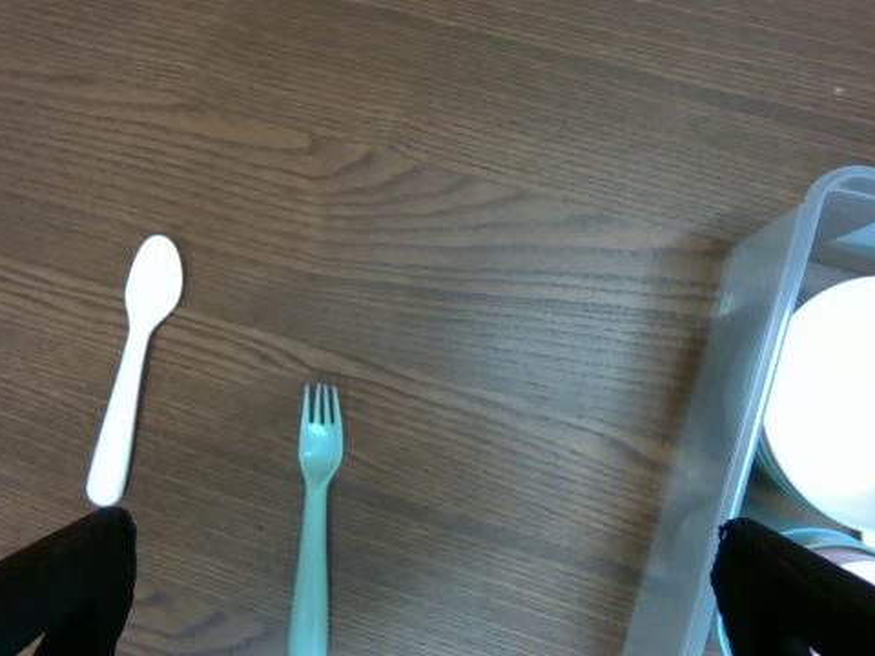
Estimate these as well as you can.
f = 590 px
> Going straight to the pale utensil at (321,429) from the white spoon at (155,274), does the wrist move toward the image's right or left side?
Right
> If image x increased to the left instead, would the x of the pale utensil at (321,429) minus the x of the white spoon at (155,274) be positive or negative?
Negative
